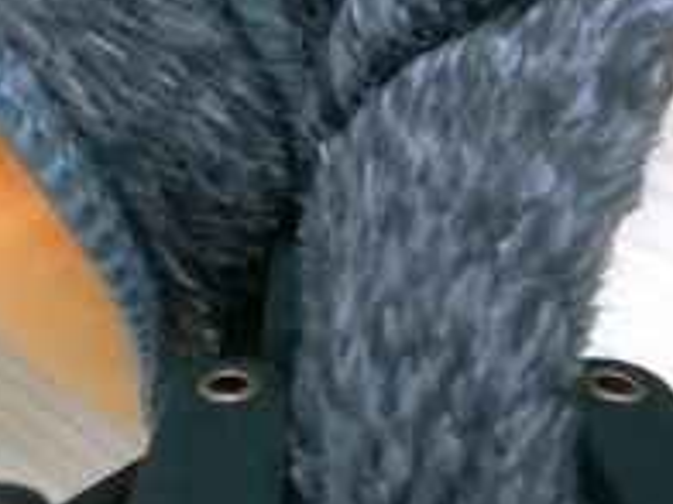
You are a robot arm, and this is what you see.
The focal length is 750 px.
depth from camera for the spot at pixel column 396, row 135
Measure in m. Number only.
Answer:
0.077
Is distance camera to the spot at pixel column 413, row 166 smaller than 0.03 meters? Return a boolean.
Answer:
False
What's the z-distance of the spot at pixel column 441, row 413 from the camera (m)? Number only.
Answer:
0.068
